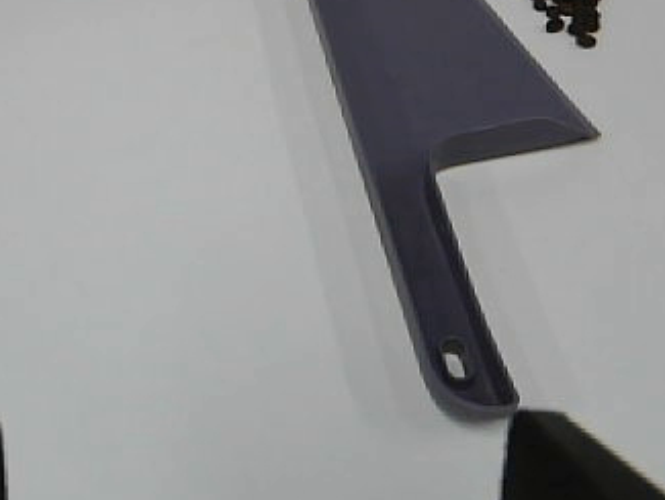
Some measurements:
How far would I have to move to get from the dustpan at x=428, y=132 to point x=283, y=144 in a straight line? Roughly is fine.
Around 7 centimetres, point to point.
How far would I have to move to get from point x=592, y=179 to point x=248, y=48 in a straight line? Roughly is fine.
Around 20 centimetres, point to point.
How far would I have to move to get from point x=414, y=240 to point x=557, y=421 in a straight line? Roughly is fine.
Around 35 centimetres, point to point.
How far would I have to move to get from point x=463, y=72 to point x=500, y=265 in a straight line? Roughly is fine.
Around 13 centimetres, point to point.
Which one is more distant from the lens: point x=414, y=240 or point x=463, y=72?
Point x=463, y=72 is the farther one.
